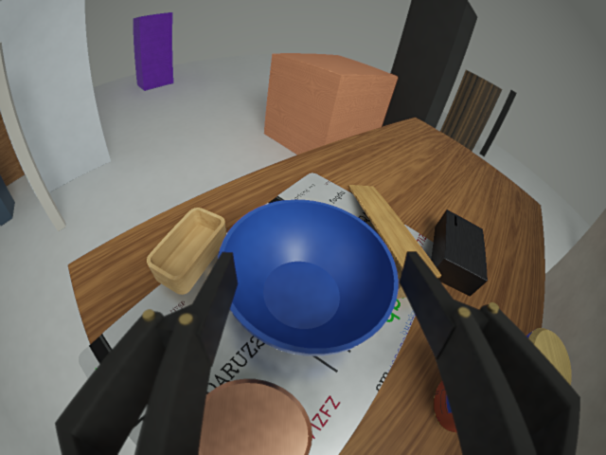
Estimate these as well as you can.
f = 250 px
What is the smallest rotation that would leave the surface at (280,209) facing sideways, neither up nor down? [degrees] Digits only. 9
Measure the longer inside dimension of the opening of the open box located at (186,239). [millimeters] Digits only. 83
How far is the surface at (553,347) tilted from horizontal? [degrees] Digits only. 0
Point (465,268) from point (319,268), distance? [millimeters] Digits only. 177
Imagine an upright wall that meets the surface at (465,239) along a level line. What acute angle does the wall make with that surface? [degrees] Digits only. 90
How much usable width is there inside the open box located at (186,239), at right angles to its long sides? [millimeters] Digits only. 39
